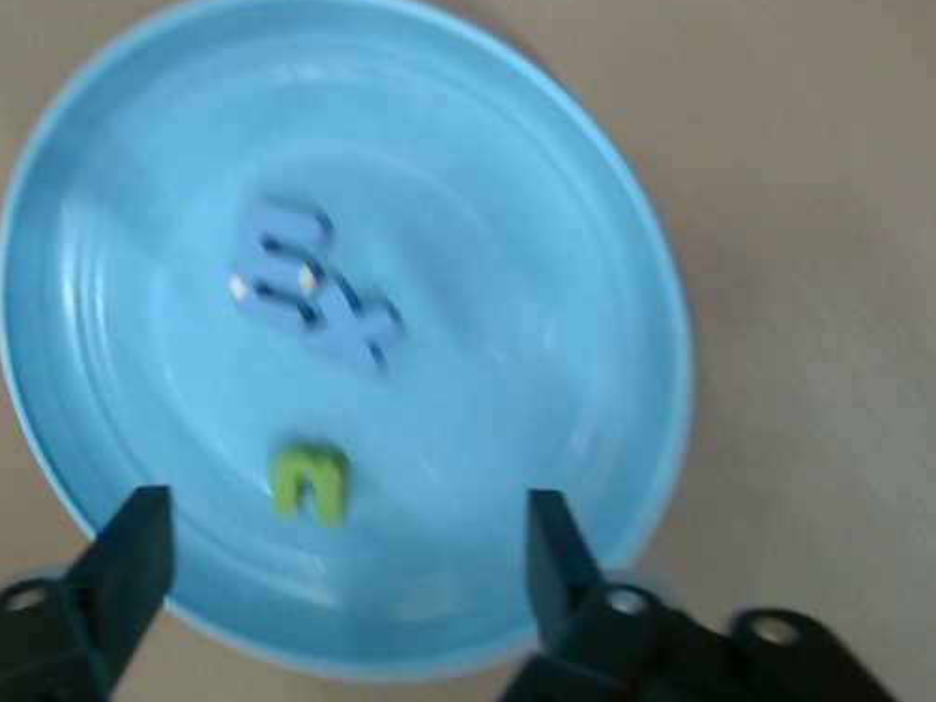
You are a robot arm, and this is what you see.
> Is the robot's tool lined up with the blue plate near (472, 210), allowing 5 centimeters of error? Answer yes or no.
no
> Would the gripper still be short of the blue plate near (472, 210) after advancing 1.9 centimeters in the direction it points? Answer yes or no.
yes
